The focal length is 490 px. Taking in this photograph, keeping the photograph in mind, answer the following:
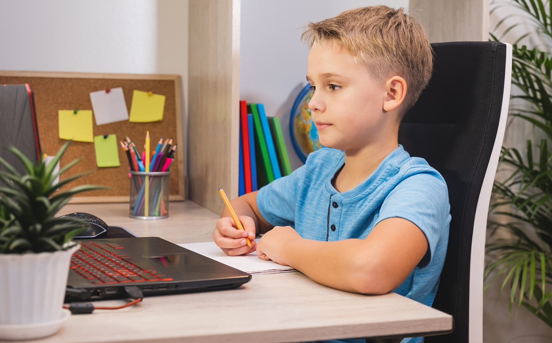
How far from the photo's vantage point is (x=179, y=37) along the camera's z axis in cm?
156

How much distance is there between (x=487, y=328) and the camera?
1729mm

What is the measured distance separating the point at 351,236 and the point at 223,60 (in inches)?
25.1

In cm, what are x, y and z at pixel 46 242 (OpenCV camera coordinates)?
(-19, 6, 41)

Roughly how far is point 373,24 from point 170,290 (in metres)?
0.58

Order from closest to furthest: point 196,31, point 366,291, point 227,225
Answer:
1. point 366,291
2. point 227,225
3. point 196,31

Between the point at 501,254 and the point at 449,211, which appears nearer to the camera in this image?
the point at 449,211

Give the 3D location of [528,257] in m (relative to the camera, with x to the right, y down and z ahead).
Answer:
(0.81, 0.28, 1.57)

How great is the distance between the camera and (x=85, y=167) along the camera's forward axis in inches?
57.5

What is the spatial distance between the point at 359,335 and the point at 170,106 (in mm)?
1213

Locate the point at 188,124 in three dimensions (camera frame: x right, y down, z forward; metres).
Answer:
(-0.29, -0.15, 1.61)

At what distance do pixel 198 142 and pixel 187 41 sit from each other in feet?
1.11

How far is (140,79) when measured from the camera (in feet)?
4.99

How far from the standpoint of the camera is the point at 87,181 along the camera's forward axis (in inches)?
57.2

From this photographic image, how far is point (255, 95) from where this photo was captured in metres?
1.54

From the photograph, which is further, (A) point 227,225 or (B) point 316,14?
(B) point 316,14

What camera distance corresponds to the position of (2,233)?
0.39 meters

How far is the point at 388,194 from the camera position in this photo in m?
0.79

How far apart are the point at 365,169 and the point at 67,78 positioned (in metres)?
0.99

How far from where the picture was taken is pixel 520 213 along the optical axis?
1.71 m

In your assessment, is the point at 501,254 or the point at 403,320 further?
the point at 501,254

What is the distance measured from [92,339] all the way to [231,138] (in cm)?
84

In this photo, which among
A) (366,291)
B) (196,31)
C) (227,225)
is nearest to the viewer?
(366,291)
